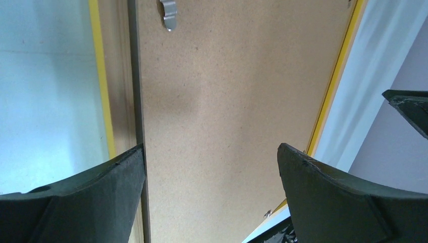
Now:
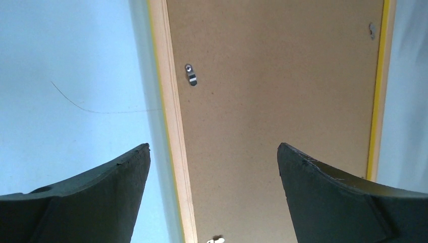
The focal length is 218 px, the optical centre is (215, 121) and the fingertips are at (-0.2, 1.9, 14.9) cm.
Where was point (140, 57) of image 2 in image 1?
out of view
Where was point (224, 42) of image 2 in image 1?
out of view
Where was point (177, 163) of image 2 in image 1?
[118, 143]
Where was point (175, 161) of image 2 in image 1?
[115, 137]
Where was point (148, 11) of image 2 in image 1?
out of view
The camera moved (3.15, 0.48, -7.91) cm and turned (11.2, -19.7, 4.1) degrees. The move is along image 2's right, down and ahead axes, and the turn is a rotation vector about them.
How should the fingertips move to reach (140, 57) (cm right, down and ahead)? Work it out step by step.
Same point in image 1: out of view, so can't triangulate
Depth by eye ≈ 21.4 cm
Right of the camera = (x − centre x) × depth / focal length = (140 − 215) × 21.4 / 218 = -7.4 cm
Down from the camera = (y − centre y) × depth / focal length = (57 − 121) × 21.4 / 218 = -6.3 cm
From the fingertips = (right, down, depth) − fingertips = (-7.4, -6.3, 21.4) − (-0.2, 1.9, 14.9) = (-7.2, -8.2, 6.5) cm
Is that point where the fingertips would close? no
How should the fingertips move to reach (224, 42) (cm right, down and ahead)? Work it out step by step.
Same point in image 1: out of view, so can't triangulate
Depth by eye ≈ 24.3 cm
Right of the camera = (x − centre x) × depth / focal length = (224 − 215) × 24.3 / 218 = 1.0 cm
Down from the camera = (y − centre y) × depth / focal length = (42 − 121) × 24.3 / 218 = -8.8 cm
From the fingertips = (right, down, depth) − fingertips = (1.0, -8.8, 24.3) − (-0.2, 1.9, 14.9) = (1.2, -10.7, 9.4) cm
Is that point where the fingertips would close? no
